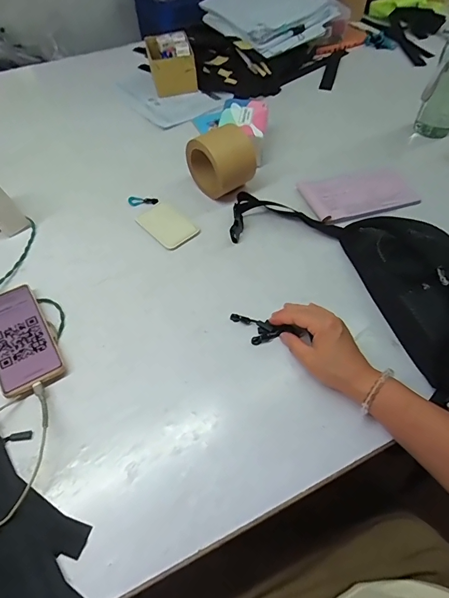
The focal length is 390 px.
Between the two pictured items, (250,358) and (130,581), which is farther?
(250,358)

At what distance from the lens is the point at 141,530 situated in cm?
40.3

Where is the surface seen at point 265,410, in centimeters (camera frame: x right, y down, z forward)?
(5.0, 13.6, 47.3)

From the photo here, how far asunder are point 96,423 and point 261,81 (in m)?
0.82

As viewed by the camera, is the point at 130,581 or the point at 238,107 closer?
the point at 130,581

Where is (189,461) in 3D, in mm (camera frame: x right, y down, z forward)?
(-40, 186, 440)

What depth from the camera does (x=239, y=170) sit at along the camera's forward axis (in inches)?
25.30

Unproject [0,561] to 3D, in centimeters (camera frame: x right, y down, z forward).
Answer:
(-21.4, 25.1, 36.9)

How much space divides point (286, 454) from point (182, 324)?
0.22 m

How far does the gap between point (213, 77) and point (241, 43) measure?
0.329 feet

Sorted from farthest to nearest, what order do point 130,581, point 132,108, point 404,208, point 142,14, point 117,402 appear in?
point 142,14, point 132,108, point 404,208, point 117,402, point 130,581

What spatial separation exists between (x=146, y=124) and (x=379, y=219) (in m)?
0.53

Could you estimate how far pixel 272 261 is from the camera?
0.61 m

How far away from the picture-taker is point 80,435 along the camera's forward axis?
456mm

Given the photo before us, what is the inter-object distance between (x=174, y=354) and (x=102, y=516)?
19.9cm

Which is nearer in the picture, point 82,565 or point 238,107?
point 82,565

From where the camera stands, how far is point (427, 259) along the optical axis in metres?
0.50

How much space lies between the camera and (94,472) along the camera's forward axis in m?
0.43

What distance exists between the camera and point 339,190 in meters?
0.71

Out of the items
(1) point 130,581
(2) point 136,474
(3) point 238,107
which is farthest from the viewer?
(3) point 238,107

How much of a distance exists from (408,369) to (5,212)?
2.108 feet

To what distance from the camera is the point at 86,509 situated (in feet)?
1.35

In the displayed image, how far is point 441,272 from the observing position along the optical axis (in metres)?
0.47
